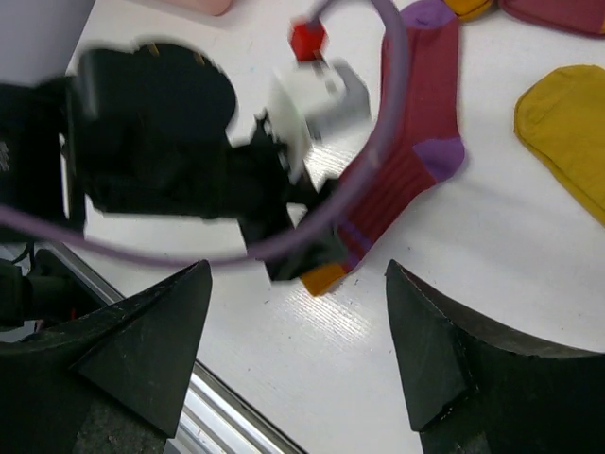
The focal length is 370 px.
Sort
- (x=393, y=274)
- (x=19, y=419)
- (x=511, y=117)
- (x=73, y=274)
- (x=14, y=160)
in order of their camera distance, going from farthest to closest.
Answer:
(x=73, y=274)
(x=511, y=117)
(x=14, y=160)
(x=393, y=274)
(x=19, y=419)

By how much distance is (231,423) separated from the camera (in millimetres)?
422

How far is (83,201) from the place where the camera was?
0.20 meters

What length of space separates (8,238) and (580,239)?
40.1 centimetres

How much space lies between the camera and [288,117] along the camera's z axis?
23.6 cm

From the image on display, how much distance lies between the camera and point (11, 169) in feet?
0.59

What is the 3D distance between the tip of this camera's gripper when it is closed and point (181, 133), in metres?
0.08

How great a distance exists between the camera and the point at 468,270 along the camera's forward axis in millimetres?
342

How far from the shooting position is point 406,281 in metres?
0.12

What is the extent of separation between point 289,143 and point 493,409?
0.697 feet

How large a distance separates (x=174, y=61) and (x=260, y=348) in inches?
13.01

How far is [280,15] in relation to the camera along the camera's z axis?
472 mm

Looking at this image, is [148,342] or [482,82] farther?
[482,82]

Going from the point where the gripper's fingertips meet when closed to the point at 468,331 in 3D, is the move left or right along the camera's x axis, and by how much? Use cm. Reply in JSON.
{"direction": "right", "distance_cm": 3.9}

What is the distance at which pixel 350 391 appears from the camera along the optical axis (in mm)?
373

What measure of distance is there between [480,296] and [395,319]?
24.4 centimetres

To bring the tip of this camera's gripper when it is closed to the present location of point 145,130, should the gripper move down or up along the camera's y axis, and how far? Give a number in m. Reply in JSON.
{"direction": "up", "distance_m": 0.059}

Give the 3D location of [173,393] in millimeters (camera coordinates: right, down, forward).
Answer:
(-40, 50, 109)

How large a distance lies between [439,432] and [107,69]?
0.568 ft

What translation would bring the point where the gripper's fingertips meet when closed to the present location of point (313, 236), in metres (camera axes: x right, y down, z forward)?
(0.007, -0.010, 0.119)

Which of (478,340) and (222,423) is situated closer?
(478,340)

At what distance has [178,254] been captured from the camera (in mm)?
490

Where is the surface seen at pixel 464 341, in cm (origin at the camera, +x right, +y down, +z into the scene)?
(3.1, 2.3, 7.3)

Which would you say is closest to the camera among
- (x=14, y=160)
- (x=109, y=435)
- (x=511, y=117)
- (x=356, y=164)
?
(x=109, y=435)

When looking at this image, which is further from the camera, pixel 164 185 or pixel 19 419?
pixel 164 185

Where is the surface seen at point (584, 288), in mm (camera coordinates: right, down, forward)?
(227, 52, 304)

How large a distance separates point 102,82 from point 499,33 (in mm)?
364
